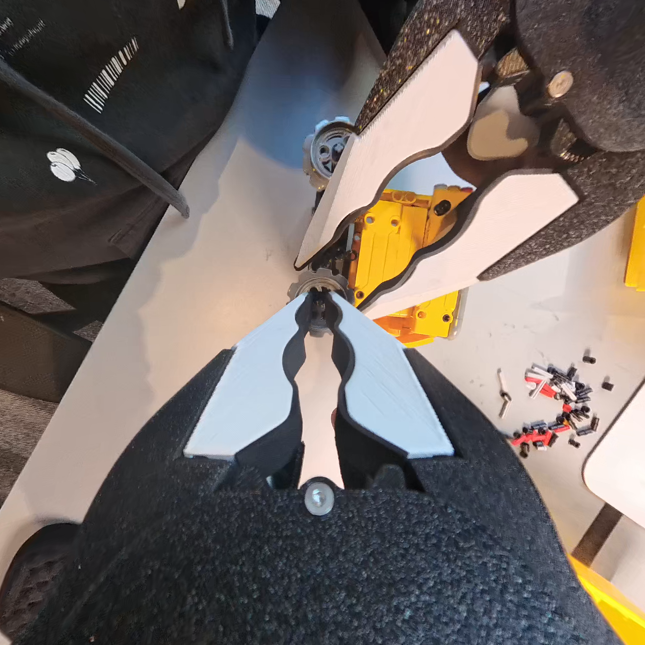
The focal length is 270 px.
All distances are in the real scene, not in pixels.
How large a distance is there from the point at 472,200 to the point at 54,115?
0.704 ft

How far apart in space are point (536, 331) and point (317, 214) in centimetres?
29.4

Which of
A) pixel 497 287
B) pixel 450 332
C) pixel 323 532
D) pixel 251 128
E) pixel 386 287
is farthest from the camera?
pixel 497 287

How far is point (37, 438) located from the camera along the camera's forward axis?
0.953 metres

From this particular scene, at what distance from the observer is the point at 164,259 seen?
266 millimetres

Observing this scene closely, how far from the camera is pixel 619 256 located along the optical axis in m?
0.293

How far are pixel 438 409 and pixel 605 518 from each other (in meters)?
0.442

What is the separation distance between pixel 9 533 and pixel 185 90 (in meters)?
0.452

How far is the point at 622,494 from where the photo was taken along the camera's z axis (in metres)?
0.315

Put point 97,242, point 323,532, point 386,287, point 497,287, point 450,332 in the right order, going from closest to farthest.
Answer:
point 323,532 < point 386,287 < point 450,332 < point 97,242 < point 497,287

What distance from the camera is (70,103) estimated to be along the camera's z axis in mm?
154

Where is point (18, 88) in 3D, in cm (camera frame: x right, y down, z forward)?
(-14.3, -11.0, 12.8)

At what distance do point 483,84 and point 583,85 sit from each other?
0.196m

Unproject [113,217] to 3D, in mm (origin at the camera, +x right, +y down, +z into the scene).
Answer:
(-173, -87, 225)

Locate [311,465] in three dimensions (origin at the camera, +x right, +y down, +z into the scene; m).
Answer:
(-0.011, 0.154, 0.294)

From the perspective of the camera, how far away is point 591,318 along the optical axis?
29.8 centimetres

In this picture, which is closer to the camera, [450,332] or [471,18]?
[471,18]

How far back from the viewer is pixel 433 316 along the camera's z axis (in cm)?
17.6

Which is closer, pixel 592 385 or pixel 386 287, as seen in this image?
pixel 386 287

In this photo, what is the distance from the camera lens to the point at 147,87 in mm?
184

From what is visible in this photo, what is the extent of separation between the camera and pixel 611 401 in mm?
308

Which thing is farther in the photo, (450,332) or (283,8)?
(283,8)

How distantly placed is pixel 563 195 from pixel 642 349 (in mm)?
351
